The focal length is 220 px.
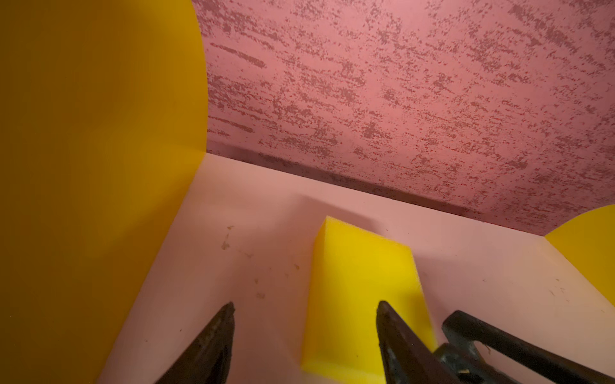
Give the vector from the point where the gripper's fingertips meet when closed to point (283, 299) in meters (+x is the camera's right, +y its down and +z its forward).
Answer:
(-0.013, 0.013, 0.042)

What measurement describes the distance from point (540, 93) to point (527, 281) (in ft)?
0.800

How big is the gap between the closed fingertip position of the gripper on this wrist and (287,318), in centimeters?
4.2

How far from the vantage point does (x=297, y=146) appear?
343 millimetres

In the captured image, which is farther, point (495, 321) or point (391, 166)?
point (391, 166)

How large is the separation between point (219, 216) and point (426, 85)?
0.299 meters

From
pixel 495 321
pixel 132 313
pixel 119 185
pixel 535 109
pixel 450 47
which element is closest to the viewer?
pixel 119 185

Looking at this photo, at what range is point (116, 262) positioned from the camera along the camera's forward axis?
0.285 feet

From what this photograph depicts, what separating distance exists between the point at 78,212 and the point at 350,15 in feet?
0.926

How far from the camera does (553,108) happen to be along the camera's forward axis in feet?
1.040

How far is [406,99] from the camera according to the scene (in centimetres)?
29.9

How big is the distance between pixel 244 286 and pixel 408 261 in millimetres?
116

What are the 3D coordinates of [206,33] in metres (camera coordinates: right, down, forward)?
(-0.113, -0.169, 0.248)

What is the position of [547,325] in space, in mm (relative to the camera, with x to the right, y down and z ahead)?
(225, 117, 200)

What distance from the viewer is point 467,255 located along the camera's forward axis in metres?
0.233

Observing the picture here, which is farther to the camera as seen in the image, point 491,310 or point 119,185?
point 491,310

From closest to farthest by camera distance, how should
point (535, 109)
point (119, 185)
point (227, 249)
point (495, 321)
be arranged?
point (119, 185) → point (227, 249) → point (495, 321) → point (535, 109)

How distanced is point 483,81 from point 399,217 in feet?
0.711

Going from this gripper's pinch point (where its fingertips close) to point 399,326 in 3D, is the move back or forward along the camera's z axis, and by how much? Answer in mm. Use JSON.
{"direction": "back", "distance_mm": 18}

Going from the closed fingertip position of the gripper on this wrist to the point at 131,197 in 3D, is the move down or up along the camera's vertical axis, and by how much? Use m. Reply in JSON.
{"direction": "up", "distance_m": 0.048}

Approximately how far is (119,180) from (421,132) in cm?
36.3

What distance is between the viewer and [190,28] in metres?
0.111

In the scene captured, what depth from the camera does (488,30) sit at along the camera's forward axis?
0.251 metres

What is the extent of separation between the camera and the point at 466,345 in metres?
0.127

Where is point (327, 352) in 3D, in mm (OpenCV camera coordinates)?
(10, 71, 102)

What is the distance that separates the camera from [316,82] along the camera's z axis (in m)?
0.282

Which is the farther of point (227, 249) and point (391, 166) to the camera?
point (391, 166)
